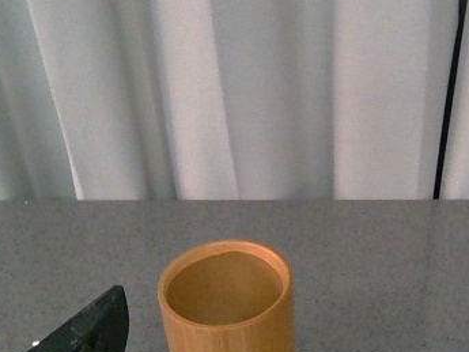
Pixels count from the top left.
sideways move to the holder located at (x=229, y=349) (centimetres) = 4.6 to the left
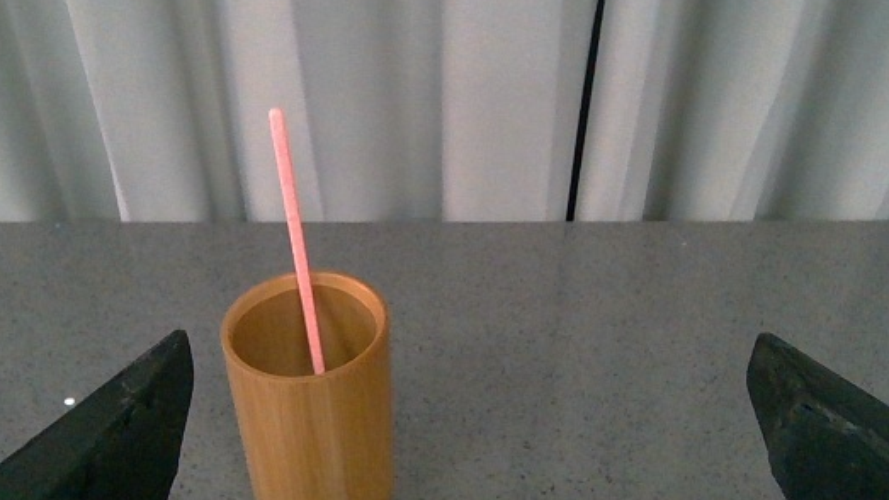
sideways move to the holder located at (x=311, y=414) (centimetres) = 5.0 to the left
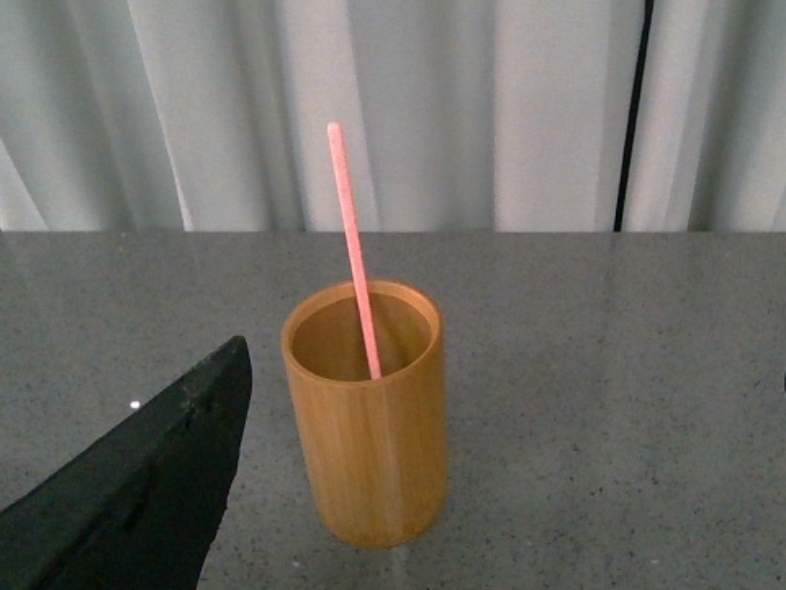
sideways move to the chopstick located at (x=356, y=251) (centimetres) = 6.1 to the left
